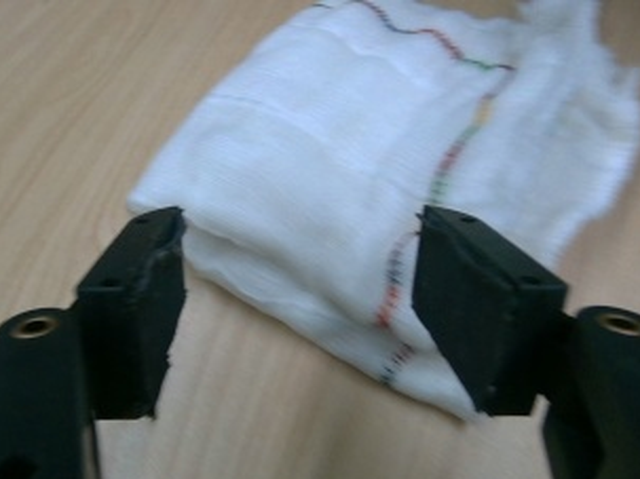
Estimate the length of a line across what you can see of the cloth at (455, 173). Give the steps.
Actual span ~ 12.9 cm
Edges: (256, 47), (566, 244)
Apparent span = sqrt((566 - 256)**2 + (244 - 47)**2) = 367 px
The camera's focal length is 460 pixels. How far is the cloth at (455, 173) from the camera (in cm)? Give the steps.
Distance from the camera = focal length * actual span / apparent span = 460 * 12.9 / 367 = 16.2 cm
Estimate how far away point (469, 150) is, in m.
0.152
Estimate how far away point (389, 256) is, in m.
0.138
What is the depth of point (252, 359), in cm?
15.4
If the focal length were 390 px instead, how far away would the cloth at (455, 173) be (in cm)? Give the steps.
Distance from the camera = focal length * actual span / apparent span = 390 * 12.9 / 367 = 13.7 cm
